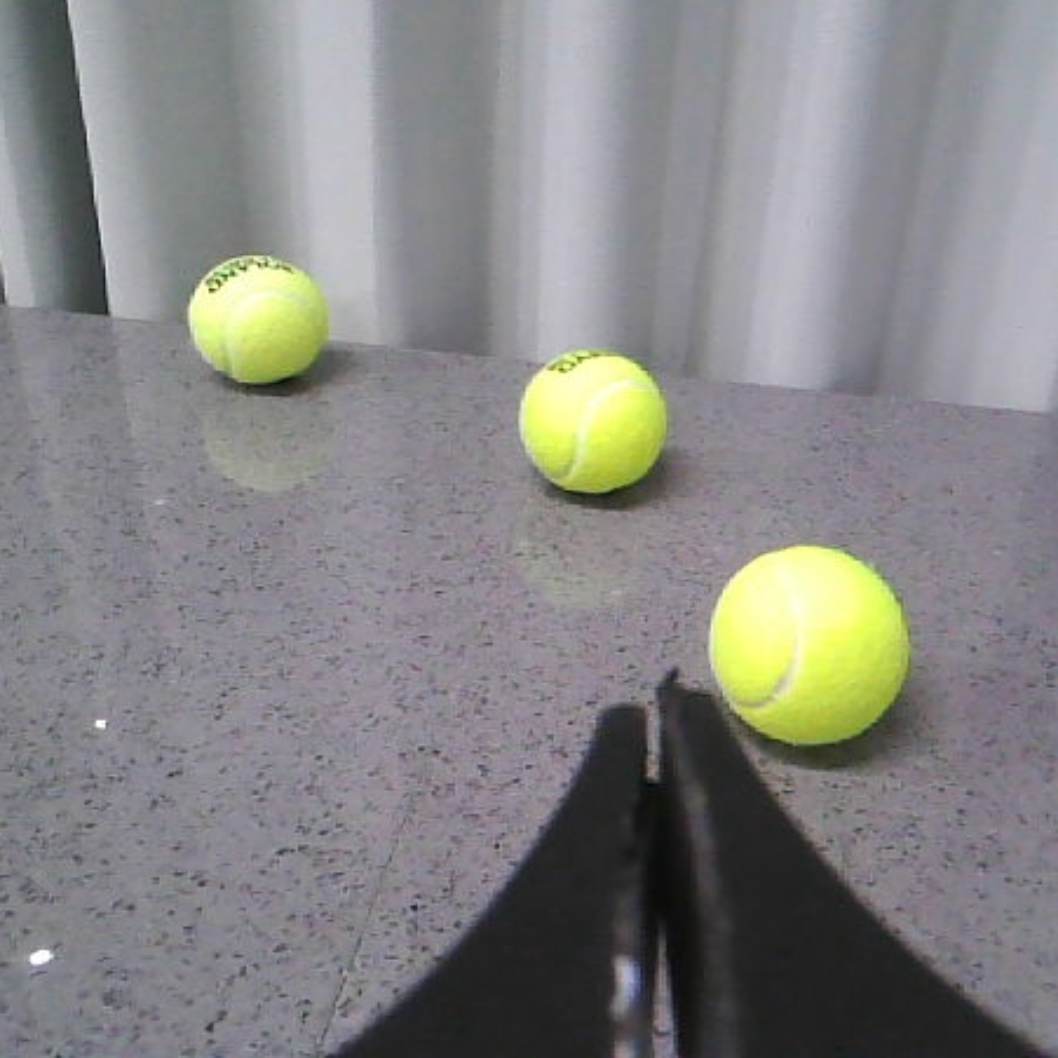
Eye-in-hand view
Before I pick it up, is the ball at (805, 625) wider than 1.2 in?
A) Yes
B) No
A

I'd like the distance from the camera to the ball at (805, 625).
A) 24.2 in
B) 40.2 in
C) 14.6 in
C

